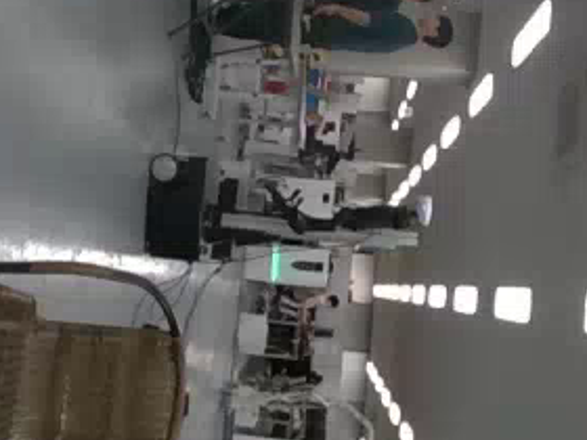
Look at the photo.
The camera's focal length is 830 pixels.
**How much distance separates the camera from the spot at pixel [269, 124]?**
About 301.4 inches

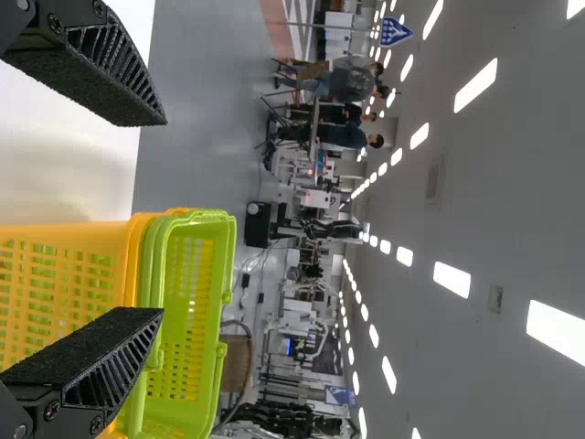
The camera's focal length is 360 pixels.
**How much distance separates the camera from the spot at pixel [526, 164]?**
About 123.8 inches

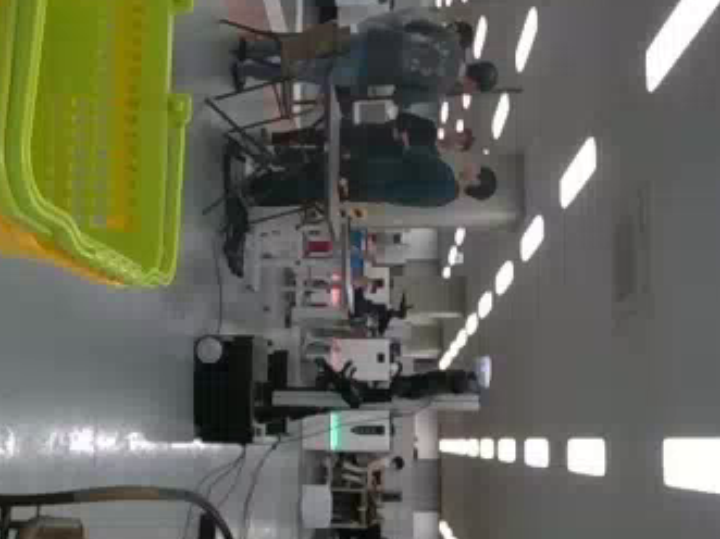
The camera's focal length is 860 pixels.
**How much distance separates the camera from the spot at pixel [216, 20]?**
About 208.3 inches

